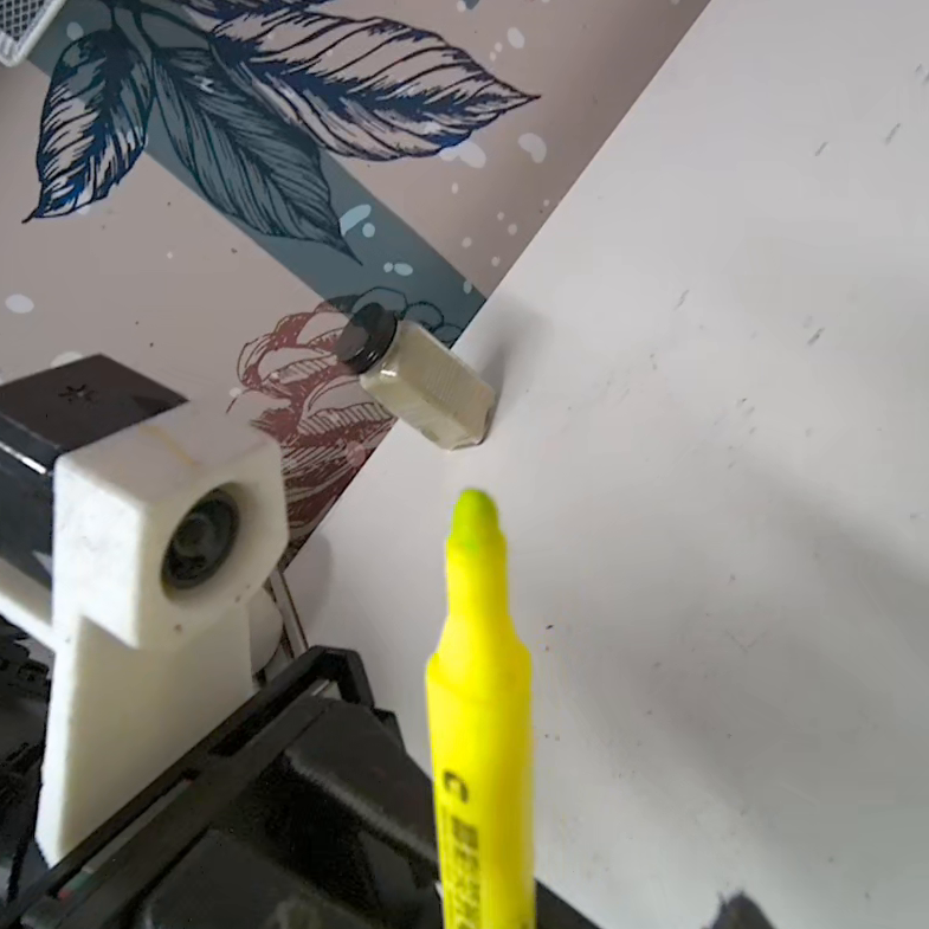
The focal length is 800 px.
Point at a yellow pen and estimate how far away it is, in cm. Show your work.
Pixel: (482, 666)
Edges: (431, 753), (530, 751)
Size in the image = sqrt((530 - 431)**2 + (753 - 751)**2) = 99 px
Physical size ~ 1.4 cm
Distance = focal length * physical size / size in the image = 800 * 1.4 / 99 = 11.3 cm
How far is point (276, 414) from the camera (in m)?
0.663
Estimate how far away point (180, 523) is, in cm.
13.4
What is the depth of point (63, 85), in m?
0.513
